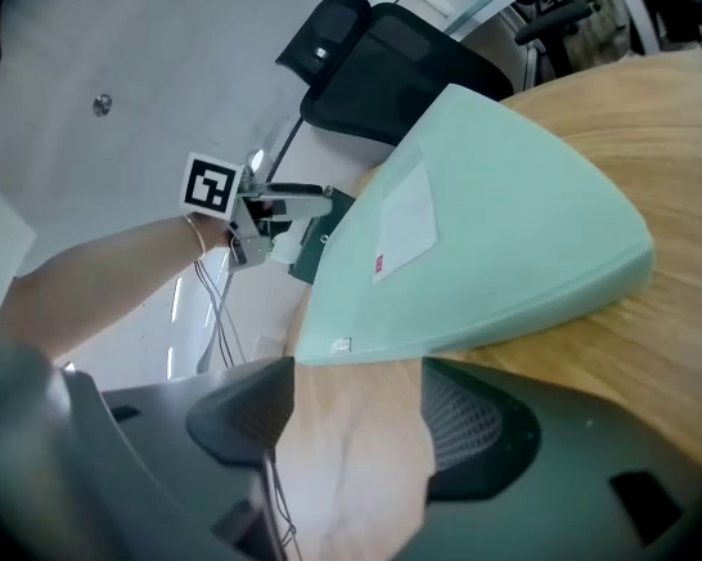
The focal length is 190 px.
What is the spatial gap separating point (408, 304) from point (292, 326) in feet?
1.825

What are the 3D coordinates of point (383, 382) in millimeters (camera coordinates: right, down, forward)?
(27, 85, 151)

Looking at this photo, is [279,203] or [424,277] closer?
[424,277]

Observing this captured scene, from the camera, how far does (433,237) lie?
9.8 centimetres

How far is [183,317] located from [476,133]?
5.968m

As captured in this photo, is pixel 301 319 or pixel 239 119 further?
pixel 239 119

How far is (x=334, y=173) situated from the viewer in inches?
20.77

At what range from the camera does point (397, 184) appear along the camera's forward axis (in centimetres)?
14.0

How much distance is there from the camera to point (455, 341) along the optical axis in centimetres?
8.0

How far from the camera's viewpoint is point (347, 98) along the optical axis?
0.376 m

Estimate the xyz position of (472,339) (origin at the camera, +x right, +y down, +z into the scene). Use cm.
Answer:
(5.3, 2.7, 7.7)

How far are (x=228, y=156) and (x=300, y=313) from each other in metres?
4.548

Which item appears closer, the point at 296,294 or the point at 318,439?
the point at 318,439

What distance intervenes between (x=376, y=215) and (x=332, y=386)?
0.665 ft

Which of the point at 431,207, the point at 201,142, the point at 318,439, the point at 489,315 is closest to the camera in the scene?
the point at 489,315

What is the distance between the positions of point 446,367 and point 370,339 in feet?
0.173

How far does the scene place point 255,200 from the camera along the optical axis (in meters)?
0.216

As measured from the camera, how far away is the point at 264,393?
0.237ft

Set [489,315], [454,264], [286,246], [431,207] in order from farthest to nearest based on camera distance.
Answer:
[286,246] → [431,207] → [454,264] → [489,315]

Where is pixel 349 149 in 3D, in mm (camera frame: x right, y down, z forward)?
(-6, -394, 509)

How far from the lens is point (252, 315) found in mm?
609

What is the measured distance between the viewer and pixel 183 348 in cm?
422.2

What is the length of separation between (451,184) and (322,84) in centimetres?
54.8
